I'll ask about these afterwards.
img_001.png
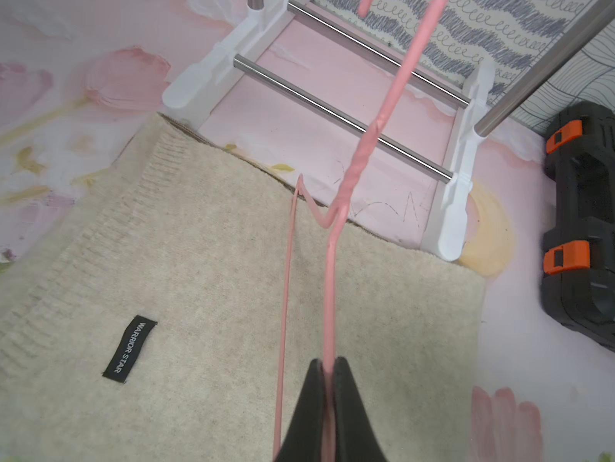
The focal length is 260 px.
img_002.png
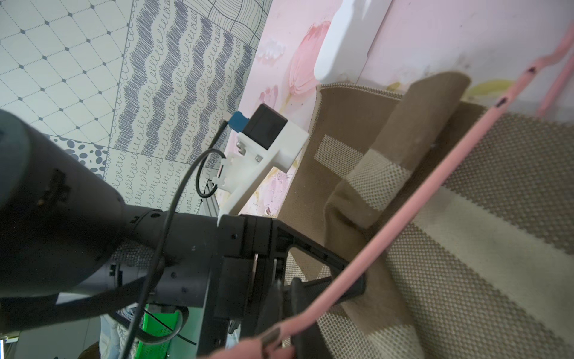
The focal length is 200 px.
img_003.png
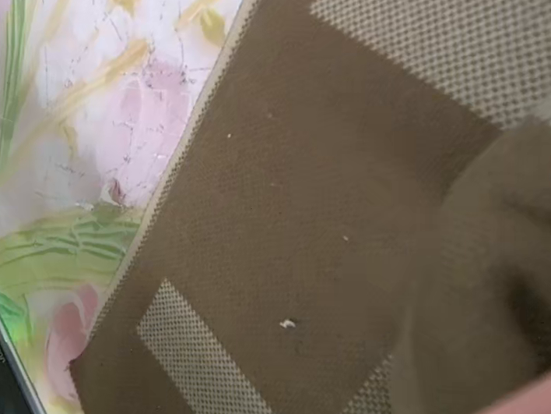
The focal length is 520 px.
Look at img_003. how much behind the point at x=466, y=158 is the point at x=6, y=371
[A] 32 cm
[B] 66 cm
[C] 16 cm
C
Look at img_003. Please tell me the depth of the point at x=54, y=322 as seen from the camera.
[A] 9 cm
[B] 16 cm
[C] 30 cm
C
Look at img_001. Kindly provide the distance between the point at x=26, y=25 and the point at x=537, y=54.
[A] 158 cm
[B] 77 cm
B
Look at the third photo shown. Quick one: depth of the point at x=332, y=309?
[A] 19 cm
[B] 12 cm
A
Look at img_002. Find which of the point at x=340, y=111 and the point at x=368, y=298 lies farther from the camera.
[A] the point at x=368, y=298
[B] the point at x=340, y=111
B
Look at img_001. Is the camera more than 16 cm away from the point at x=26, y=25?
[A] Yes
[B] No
A
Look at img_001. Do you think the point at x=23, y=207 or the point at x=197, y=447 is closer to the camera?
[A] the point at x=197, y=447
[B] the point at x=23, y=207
A
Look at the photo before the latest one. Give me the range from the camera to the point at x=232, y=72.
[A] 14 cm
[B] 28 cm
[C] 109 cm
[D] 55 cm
D
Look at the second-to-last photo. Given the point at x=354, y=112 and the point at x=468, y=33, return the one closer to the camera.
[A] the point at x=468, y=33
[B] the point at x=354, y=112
A
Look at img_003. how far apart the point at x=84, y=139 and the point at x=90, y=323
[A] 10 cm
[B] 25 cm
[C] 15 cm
A
